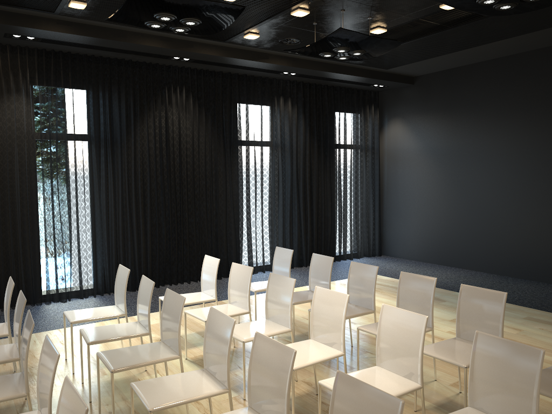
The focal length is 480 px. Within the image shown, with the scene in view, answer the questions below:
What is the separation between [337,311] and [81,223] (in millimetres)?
4657

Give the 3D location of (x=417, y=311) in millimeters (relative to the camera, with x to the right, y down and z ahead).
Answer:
(1201, 890, 4057)

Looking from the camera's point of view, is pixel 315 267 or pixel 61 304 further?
pixel 61 304

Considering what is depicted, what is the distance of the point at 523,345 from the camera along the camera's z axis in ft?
7.83

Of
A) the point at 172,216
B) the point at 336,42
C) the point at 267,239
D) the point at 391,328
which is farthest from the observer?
the point at 267,239

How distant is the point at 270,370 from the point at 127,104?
5691mm

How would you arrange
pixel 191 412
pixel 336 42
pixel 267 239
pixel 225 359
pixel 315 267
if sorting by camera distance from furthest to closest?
pixel 267 239
pixel 336 42
pixel 315 267
pixel 191 412
pixel 225 359

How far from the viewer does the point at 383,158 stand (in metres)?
10.2

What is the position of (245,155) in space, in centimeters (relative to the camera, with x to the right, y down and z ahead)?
(-53, -88, 819)

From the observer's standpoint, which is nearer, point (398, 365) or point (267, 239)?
point (398, 365)

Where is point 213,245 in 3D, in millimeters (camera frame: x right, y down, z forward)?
(-1037, 628, 7895)

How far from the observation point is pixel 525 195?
774cm

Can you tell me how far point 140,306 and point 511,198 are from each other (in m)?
6.42

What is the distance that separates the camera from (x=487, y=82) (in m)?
8.20

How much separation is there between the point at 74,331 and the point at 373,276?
343cm

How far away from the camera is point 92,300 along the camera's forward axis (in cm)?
681

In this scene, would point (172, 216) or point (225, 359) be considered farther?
point (172, 216)

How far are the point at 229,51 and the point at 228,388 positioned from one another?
551 centimetres

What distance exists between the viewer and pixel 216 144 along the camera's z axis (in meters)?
7.85

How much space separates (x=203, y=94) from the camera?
7726 millimetres

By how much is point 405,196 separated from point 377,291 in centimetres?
324

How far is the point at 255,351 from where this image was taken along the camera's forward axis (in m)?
2.60

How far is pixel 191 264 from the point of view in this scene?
25.7 ft
